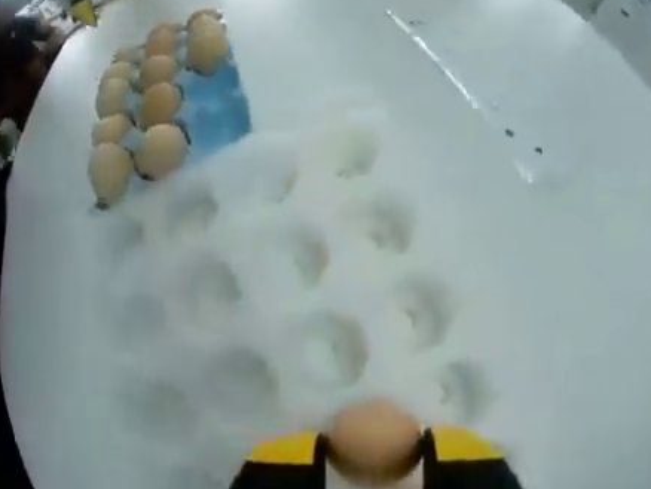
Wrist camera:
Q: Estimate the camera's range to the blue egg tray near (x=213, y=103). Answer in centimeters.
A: I'd say 22.0 cm.
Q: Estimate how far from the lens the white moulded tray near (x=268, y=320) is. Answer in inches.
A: It's about 6.1 in away.
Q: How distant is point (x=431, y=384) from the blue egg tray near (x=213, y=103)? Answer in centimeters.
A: Estimated: 25.2 cm.
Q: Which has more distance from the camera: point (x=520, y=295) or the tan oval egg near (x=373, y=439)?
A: Point (x=520, y=295) is further.
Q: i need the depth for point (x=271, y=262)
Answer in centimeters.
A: Maybe 16.6 cm.
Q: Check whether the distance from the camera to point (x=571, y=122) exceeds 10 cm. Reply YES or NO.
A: YES
